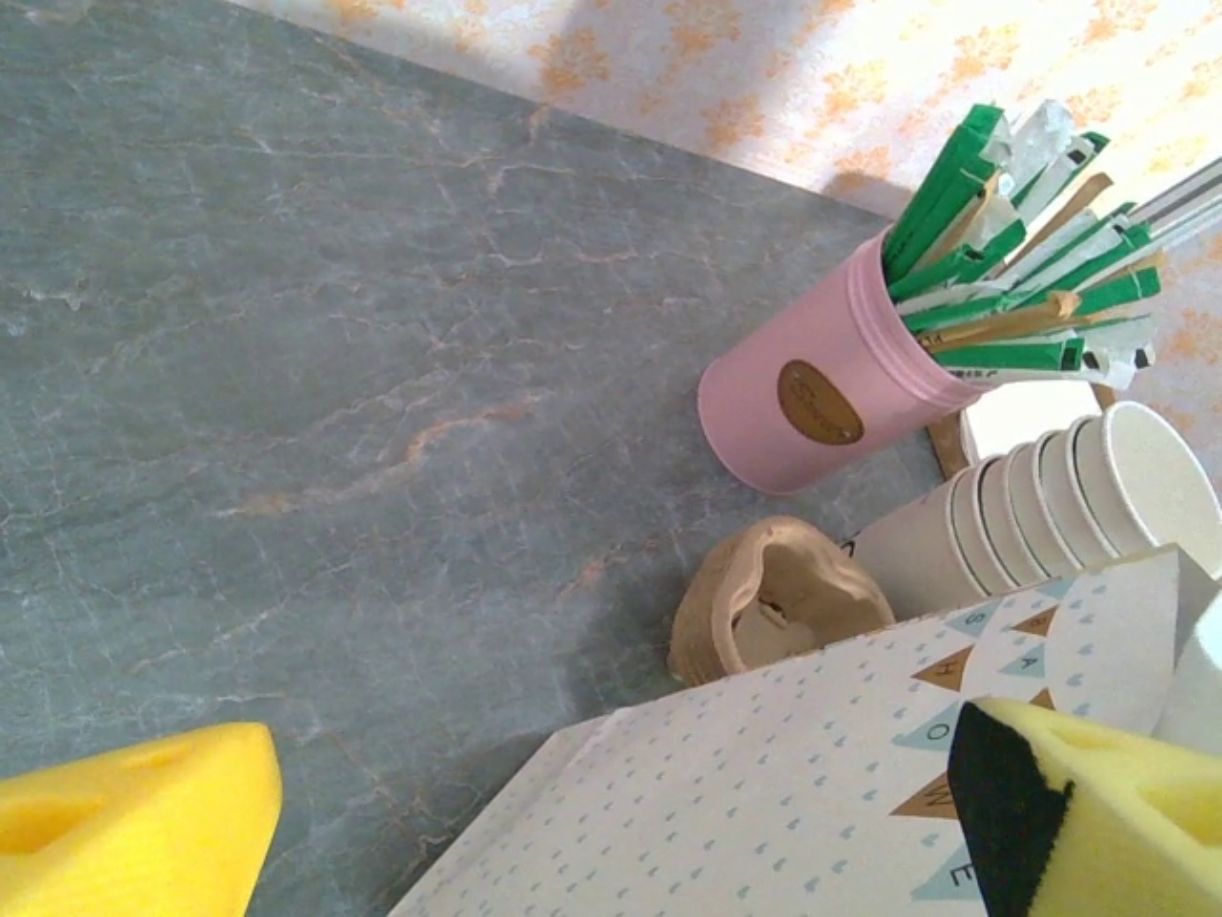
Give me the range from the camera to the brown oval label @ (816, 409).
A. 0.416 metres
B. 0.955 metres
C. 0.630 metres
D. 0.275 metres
A. 0.416 metres

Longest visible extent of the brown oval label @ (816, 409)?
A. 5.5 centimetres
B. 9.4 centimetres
A. 5.5 centimetres

